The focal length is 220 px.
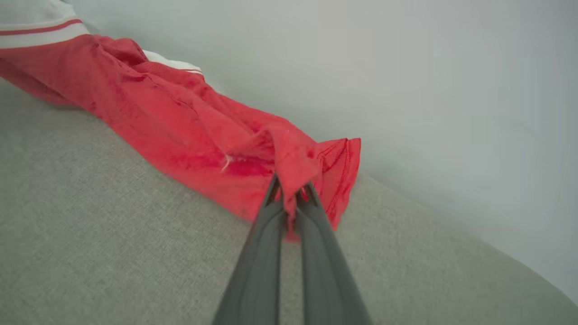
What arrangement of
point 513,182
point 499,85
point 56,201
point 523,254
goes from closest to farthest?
point 56,201 → point 499,85 → point 513,182 → point 523,254

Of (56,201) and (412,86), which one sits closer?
(56,201)

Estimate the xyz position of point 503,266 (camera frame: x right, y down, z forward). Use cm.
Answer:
(25.6, 12.8, 24.7)

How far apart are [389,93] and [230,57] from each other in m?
0.312

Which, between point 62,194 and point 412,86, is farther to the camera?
point 412,86

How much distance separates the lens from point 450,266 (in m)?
0.228

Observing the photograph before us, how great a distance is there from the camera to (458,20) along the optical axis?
25.1 cm

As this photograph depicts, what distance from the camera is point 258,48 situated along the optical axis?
40.4 centimetres

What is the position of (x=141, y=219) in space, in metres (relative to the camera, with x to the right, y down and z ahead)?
(-0.125, 0.052, 0.185)

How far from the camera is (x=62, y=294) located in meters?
0.142

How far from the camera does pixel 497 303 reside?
21.3cm

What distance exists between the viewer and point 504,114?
28.5 cm

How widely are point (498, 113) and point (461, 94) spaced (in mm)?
55

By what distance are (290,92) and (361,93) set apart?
137 millimetres

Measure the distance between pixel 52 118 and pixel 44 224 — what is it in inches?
5.14

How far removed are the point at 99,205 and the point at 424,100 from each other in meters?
0.411

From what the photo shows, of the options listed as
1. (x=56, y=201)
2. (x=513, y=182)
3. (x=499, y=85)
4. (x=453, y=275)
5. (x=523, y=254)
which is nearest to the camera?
(x=56, y=201)

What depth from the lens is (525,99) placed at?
0.863 ft

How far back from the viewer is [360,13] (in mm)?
295

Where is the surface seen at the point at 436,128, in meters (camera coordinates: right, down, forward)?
(0.233, -0.048, 0.341)

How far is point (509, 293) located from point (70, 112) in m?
0.526

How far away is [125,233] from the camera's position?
17.6 centimetres

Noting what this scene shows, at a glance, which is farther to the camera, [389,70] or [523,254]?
[523,254]
